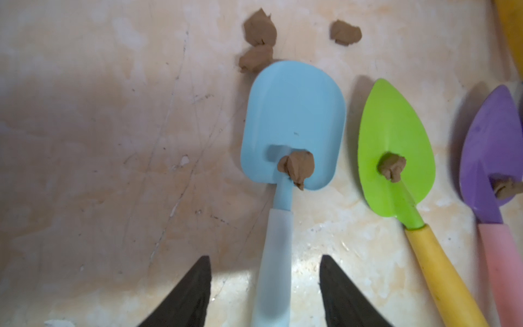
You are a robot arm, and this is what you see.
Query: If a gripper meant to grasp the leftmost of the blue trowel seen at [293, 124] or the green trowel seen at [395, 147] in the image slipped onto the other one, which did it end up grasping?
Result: the green trowel
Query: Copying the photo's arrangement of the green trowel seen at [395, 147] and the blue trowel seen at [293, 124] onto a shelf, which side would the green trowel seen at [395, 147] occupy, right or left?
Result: right
